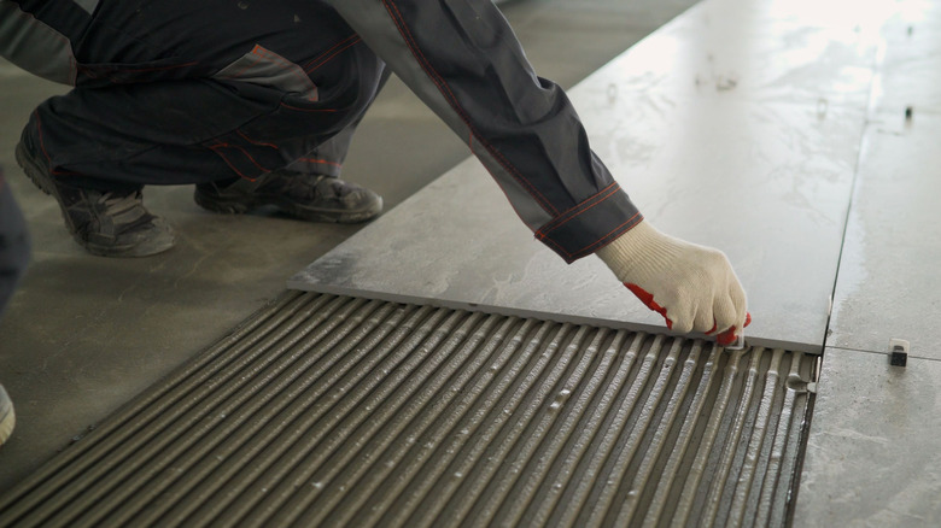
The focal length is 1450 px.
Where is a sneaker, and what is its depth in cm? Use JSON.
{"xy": [293, 197], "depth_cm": 194.9}
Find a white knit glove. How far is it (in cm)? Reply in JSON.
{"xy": [679, 282], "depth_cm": 149.5}
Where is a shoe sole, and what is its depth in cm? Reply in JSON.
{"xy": [287, 209], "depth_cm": 196.2}
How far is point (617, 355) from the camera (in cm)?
155.8
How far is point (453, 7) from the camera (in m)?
1.453
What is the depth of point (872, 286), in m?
1.658
